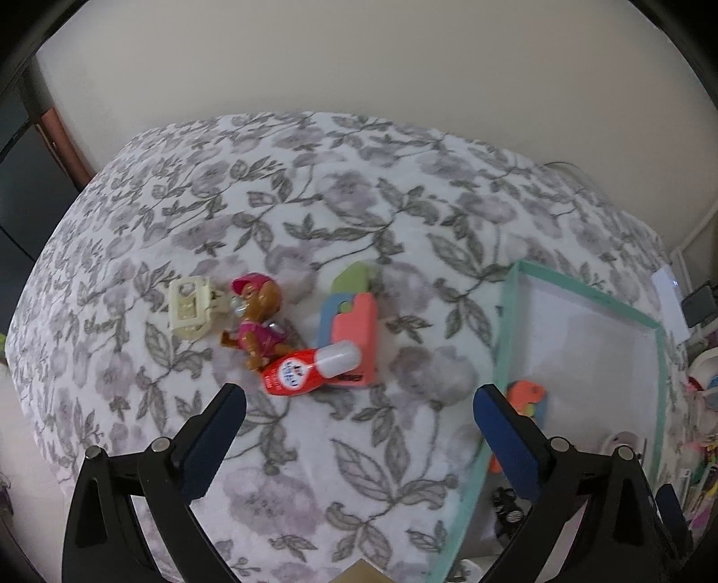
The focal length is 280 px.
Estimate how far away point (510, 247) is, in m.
0.240
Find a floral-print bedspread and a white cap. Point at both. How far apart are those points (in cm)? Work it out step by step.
Floral-print bedspread: at (327, 478), depth ≈ 16.7 cm
White cap: at (340, 357), depth ≈ 15.6 cm
Gap across the image ≈ 9.2 cm
Depth gap = 16.7 - 15.6 = 1.1 cm
Total distance = sqrt(gap across the image^2 + depth gap^2) = sqrt(9.2^2 + 1.1^2) = 9.3 cm
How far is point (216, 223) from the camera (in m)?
0.257
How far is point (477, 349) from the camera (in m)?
0.203
